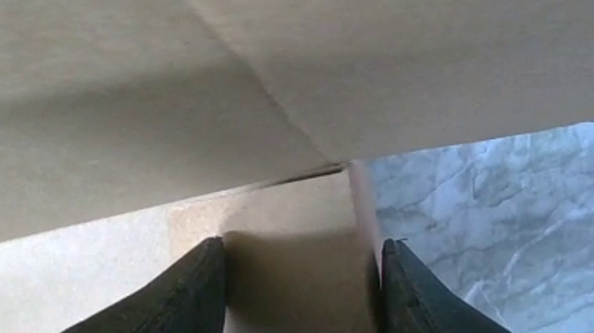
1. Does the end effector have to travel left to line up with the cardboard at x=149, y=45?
Yes
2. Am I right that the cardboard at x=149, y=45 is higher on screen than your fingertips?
Yes
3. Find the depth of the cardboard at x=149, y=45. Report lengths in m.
0.062 meters
